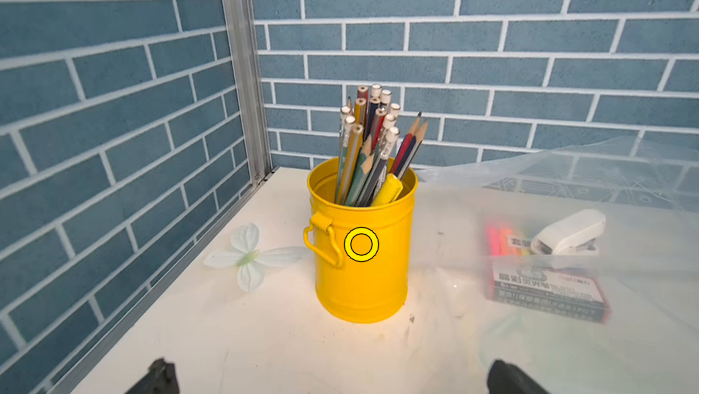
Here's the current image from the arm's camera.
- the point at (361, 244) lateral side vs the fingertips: right
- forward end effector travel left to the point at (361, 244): 14.0 centimeters
